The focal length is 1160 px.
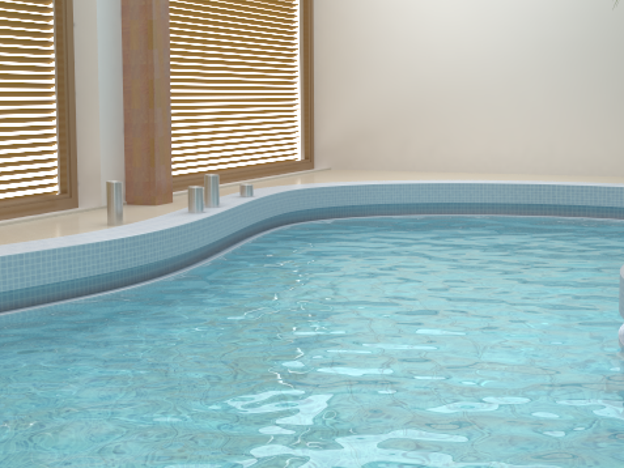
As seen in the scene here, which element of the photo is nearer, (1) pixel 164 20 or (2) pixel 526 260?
(2) pixel 526 260

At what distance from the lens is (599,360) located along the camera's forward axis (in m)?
5.34

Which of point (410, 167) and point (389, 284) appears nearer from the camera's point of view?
point (389, 284)

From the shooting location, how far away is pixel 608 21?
13358 millimetres

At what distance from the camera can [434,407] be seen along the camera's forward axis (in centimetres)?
459

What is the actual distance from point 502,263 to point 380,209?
338 cm

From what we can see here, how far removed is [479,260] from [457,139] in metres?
5.86

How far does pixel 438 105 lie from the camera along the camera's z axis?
1425cm

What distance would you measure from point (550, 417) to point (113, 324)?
276 cm

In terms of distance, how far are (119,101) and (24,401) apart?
567 centimetres

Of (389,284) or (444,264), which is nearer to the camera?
(389,284)

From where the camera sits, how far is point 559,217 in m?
11.5

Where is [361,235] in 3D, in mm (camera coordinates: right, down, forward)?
(435, 17, 10093)

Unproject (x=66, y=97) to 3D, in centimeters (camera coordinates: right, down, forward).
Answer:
(-202, -113, 982)

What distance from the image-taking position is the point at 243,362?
5408 mm

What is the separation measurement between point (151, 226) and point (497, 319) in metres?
2.68

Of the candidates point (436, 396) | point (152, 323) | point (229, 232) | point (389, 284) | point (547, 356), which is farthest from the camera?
point (229, 232)

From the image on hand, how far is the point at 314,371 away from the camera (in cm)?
521

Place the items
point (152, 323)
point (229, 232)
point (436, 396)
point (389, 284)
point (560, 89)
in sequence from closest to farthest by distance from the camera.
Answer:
point (436, 396), point (152, 323), point (389, 284), point (229, 232), point (560, 89)

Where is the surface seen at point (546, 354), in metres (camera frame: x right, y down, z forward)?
(1.12, 0.58, 5.46)

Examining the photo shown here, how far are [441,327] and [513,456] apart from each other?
2.22 metres

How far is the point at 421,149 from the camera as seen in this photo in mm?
14397

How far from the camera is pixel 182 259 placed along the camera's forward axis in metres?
8.36
